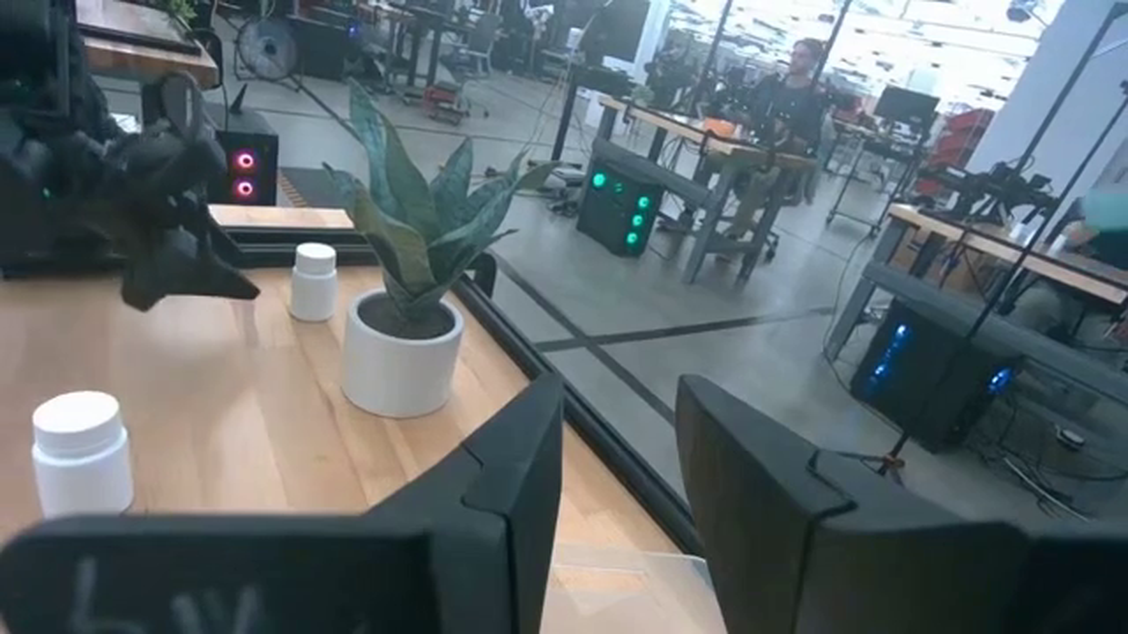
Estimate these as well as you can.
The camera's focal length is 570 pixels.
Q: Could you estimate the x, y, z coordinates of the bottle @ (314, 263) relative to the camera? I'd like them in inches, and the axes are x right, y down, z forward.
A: -9.3, -2.0, 21.3
